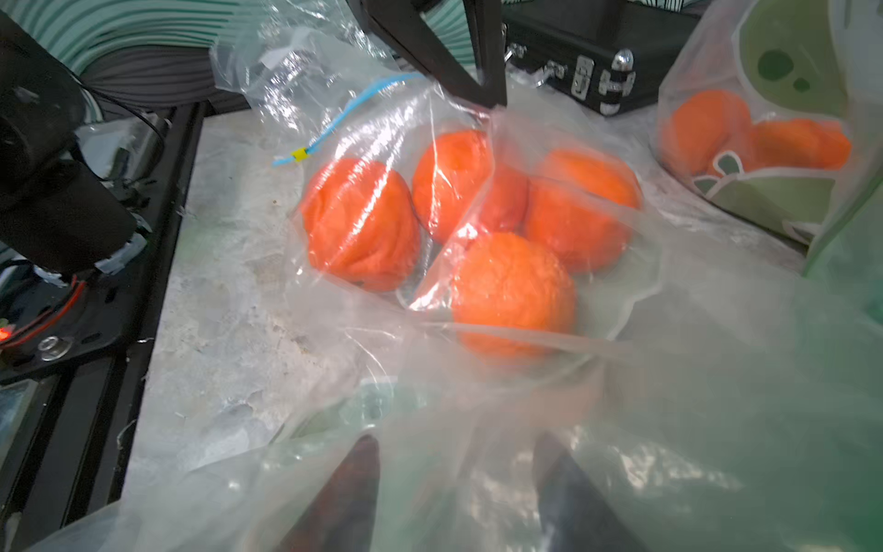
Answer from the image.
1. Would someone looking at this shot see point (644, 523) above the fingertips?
no
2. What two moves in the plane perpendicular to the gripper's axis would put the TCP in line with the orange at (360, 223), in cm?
5.1 centimeters to the left, 3.5 centimeters up
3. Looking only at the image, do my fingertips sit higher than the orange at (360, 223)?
no
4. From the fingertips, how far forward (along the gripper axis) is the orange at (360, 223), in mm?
101 millimeters
